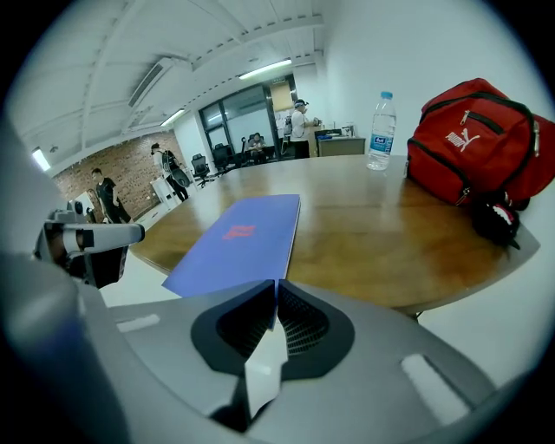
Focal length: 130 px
1. For this image, is the camera closer to pixel <271, 277> or not, when compared with pixel <355, 284>? (yes/no)
no
2. What distance separates pixel <359, 278> from the camera, in cm?
10 cm
3. Is pixel <286, 106> at less than 200 cm from the camera? (yes/no)
no
4. Pixel <359, 278> is how far from pixel <273, 141>, in cm?
420 cm
5. Camera distance of pixel <273, 141>, in cm?
360 cm
6. Measure how far pixel <271, 277> and pixel <198, 182> are from each other. In cm, please.
454 cm
7. Depth estimate for pixel <166, 194>, please. In cm, please.
324 cm
8. Depth reading at pixel <198, 182>, in cm?
371 cm
